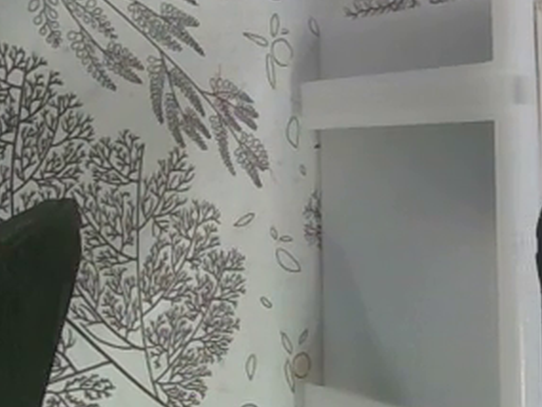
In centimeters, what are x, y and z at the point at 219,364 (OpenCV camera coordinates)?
(-1.4, 4.4, 23.4)

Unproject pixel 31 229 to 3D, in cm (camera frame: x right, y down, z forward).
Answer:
(-3.7, 0.4, 13.1)

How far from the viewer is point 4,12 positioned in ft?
0.62

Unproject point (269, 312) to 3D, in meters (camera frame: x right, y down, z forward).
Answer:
(0.000, 0.031, 0.244)

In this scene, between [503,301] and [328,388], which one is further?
[328,388]

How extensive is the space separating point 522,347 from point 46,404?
0.11 metres

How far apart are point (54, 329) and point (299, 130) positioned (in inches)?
4.84

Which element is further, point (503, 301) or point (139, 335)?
point (139, 335)

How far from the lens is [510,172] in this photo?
0.19 metres

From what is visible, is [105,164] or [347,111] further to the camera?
[347,111]

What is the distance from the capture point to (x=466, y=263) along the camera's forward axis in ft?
0.70

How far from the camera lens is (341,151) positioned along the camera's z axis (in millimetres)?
251

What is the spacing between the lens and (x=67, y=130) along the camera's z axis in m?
0.20

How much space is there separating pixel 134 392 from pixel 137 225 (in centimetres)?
4.2

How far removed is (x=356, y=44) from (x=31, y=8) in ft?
0.33

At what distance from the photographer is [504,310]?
0.641 feet

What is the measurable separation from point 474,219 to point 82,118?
102 millimetres

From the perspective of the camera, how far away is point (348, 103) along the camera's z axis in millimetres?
233

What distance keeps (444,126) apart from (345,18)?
6.3cm

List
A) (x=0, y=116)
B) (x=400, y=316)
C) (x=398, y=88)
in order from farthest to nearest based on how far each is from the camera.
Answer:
(x=400, y=316)
(x=398, y=88)
(x=0, y=116)

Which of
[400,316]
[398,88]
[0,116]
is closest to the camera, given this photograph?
[0,116]

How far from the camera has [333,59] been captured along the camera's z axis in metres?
0.25

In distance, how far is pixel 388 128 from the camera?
9.20 inches
